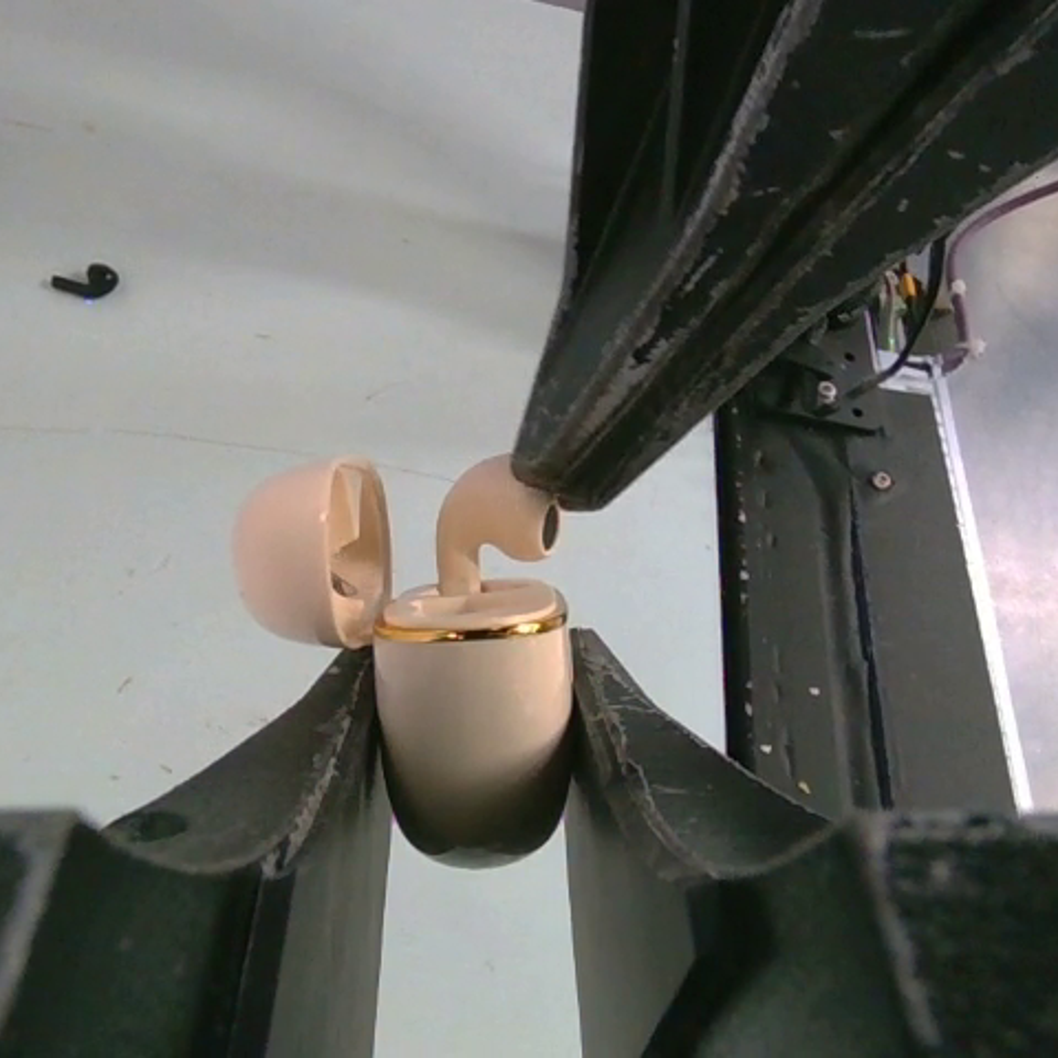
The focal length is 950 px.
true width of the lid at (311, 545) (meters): 0.018
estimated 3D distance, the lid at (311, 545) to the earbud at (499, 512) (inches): 1.6
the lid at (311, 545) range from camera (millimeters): 101
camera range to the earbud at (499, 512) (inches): 5.3
